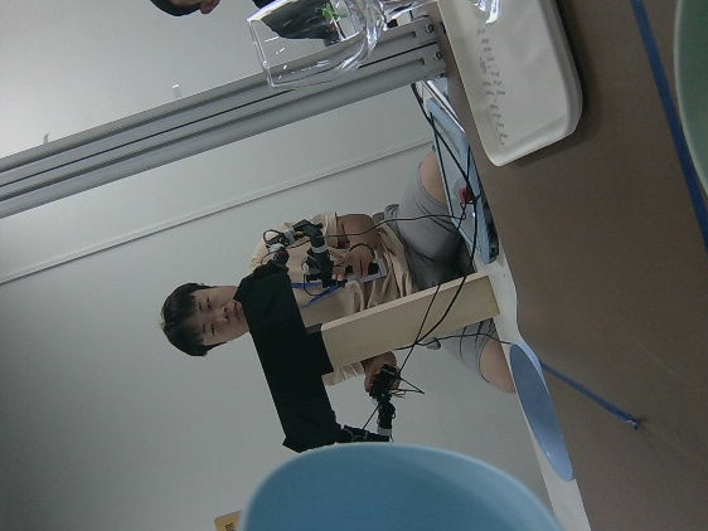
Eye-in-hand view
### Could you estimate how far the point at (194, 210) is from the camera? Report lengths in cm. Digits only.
257

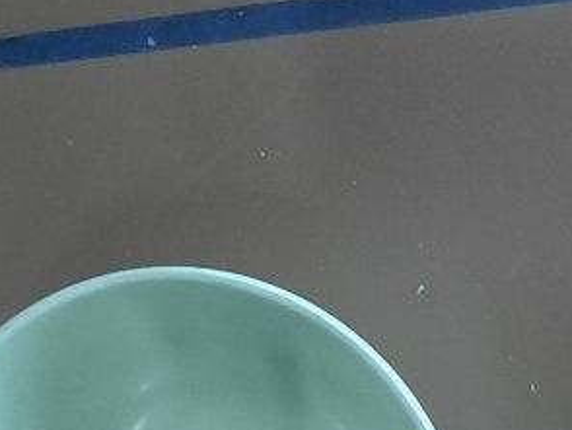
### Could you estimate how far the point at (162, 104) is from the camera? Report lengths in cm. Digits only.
27

